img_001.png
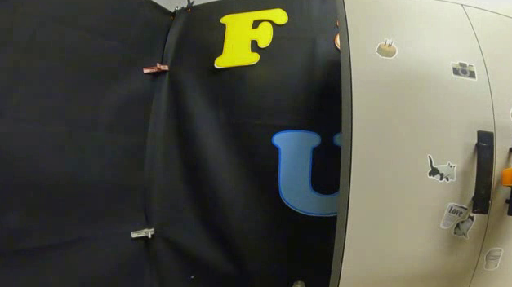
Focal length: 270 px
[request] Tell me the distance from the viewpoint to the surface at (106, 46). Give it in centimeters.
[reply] 75.2
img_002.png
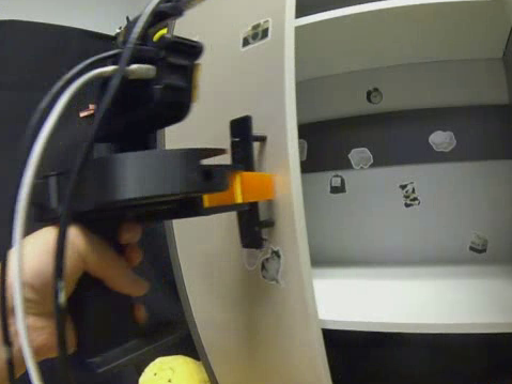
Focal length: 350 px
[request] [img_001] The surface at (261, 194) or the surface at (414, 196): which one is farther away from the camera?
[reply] surface at (261, 194)
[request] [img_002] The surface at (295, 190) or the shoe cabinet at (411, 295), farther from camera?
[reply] shoe cabinet at (411, 295)
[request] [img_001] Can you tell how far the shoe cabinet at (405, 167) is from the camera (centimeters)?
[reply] 36.8
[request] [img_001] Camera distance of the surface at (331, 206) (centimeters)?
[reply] 79.4
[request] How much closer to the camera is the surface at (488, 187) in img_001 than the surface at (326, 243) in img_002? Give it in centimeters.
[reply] 45.2
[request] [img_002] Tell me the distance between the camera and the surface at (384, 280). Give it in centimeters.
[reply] 54.4
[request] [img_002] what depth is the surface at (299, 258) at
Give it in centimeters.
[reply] 32.7
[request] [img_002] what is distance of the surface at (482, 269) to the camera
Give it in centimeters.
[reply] 48.7
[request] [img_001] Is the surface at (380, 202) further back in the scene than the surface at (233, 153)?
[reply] no
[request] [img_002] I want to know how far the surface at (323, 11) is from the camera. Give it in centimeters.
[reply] 65.6
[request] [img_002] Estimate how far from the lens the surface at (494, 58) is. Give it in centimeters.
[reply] 51.3
